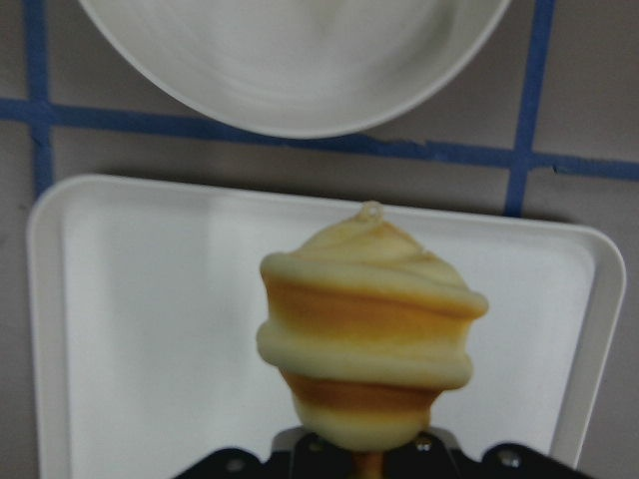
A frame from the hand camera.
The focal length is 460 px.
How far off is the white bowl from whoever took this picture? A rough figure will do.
217 millimeters

